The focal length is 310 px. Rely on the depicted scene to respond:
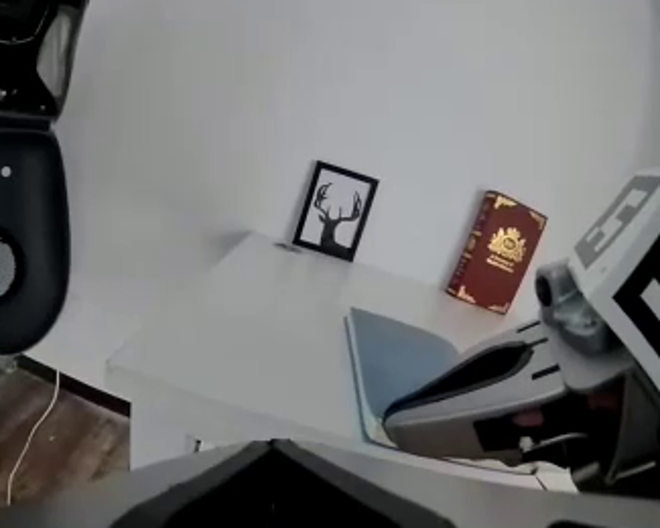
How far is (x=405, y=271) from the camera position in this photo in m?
0.758

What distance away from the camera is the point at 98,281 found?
2.262 feet

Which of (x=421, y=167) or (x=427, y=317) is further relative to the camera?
(x=421, y=167)

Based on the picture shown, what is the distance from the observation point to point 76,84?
564 millimetres

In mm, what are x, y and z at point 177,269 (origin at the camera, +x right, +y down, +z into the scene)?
(-379, 10, 703)

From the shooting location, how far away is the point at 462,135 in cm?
68.9

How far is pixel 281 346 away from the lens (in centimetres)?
27.1

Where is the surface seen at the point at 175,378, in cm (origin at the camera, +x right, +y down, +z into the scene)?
(-10.3, 7.9, 18.1)

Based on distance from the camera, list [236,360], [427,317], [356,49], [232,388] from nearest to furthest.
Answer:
1. [232,388]
2. [236,360]
3. [427,317]
4. [356,49]

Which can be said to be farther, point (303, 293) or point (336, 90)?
point (336, 90)

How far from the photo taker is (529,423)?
124 millimetres

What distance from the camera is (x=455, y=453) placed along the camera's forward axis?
142mm

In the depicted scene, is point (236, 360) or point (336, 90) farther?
point (336, 90)

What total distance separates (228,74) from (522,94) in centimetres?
69.9

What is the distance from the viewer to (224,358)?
22.3 centimetres

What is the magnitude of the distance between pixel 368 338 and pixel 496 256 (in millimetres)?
535

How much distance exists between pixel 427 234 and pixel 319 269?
31.4cm

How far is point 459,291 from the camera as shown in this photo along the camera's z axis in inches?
29.18

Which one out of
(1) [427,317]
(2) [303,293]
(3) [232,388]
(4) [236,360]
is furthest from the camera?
(1) [427,317]

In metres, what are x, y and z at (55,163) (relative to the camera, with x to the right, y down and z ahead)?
(-0.514, -0.208, 0.431)

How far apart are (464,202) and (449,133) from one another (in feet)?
0.534

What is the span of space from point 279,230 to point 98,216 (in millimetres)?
486

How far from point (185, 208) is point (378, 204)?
0.454 metres
